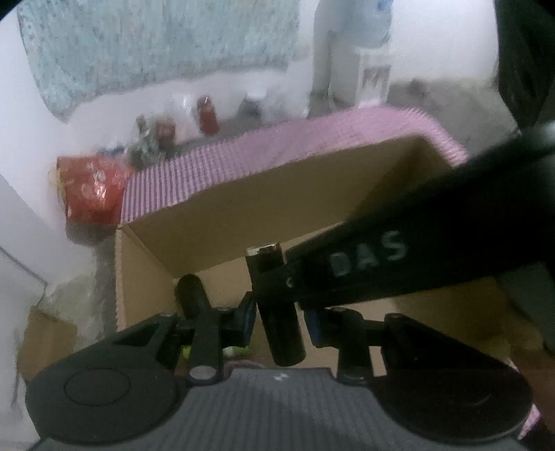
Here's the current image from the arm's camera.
Depth check: which is nearer the camera, the surface at (x=290, y=50) or the surface at (x=111, y=283)?
=> The surface at (x=111, y=283).
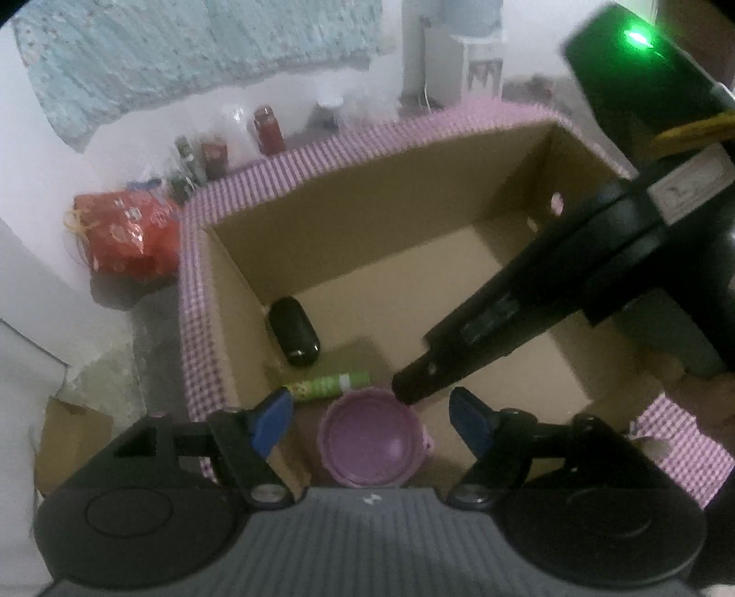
Depth check: which is nearer the camera, the surface at (x=240, y=473) or the surface at (x=398, y=575)?
=> The surface at (x=398, y=575).
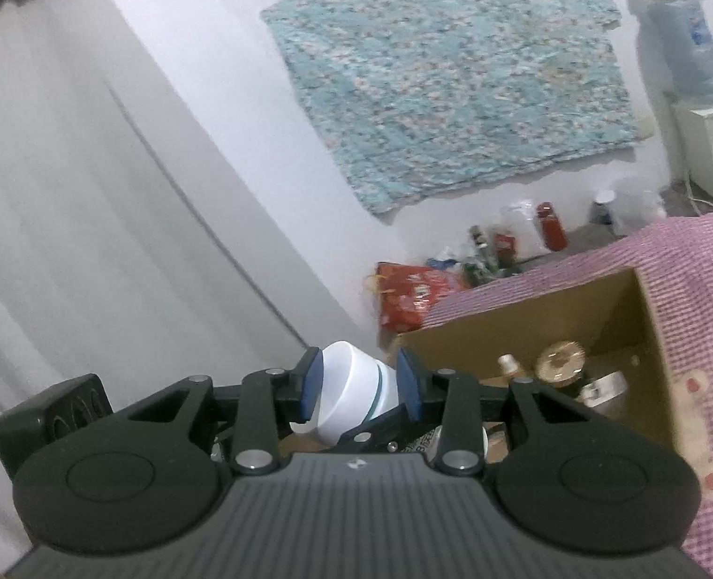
Depth check: which is nearer the camera, the surface at (x=173, y=399) or the surface at (x=365, y=539)?
=> The surface at (x=365, y=539).
